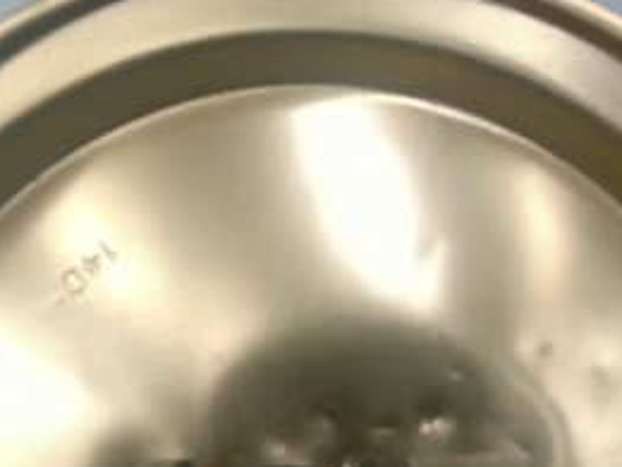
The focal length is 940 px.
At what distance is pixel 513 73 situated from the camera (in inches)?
5.08

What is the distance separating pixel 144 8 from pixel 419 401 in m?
0.069

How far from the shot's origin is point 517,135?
13.5 centimetres

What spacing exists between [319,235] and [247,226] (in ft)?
0.035

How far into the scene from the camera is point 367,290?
0.449ft

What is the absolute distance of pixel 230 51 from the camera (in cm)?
13.6

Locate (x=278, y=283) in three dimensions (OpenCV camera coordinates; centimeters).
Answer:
(-0.5, 0.8, 13.9)

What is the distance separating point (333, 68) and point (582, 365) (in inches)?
2.22

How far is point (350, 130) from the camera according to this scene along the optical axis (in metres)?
0.139

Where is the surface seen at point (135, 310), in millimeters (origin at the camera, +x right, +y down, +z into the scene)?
(-26, 12, 141)

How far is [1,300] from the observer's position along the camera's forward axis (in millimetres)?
144

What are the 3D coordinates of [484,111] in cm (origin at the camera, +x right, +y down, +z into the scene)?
(2.5, -1.8, 13.5)

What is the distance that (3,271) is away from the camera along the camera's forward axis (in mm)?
144

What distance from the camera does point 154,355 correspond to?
0.459 ft

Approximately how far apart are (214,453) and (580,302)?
0.058 meters

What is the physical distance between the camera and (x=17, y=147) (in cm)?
14.0

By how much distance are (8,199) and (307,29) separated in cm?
5.2

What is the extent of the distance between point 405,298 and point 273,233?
0.022 m
